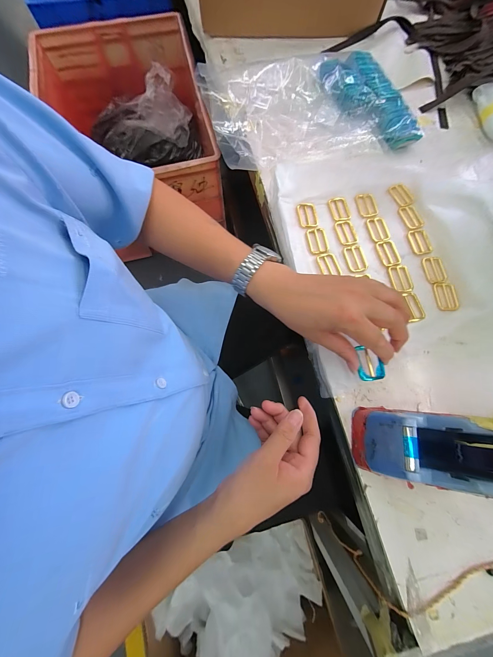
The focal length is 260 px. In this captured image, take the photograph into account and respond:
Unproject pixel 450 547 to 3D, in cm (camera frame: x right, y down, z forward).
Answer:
(23.4, 25.2, 29.4)

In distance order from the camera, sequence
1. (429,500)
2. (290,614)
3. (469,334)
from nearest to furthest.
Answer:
(429,500) → (469,334) → (290,614)

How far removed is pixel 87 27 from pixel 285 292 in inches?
64.60

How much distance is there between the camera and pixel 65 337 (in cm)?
17.2

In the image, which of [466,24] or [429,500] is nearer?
[429,500]

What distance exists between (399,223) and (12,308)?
50.3 cm

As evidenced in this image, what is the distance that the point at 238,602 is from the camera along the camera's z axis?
0.532m

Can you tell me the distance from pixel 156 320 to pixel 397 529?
0.364 m

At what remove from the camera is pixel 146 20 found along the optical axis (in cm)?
109.2

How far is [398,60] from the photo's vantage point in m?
0.554

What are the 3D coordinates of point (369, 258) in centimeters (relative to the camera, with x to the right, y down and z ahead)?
(19.6, -11.1, 40.7)

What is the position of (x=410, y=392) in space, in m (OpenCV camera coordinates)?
(0.223, 0.087, 0.349)

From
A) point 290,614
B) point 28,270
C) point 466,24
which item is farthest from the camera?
point 290,614

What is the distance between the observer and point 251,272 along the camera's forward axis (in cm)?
31.9

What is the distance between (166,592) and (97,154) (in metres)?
0.442

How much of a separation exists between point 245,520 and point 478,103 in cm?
78.7

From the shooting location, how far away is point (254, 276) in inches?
12.42

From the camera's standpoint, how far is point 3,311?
0.143 meters

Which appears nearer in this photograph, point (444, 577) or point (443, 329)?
point (444, 577)

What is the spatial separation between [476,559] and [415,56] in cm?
87.4

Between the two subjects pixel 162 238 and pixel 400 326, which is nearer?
pixel 400 326

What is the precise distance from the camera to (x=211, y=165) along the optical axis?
2.924 feet

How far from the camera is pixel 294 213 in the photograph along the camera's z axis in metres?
0.419
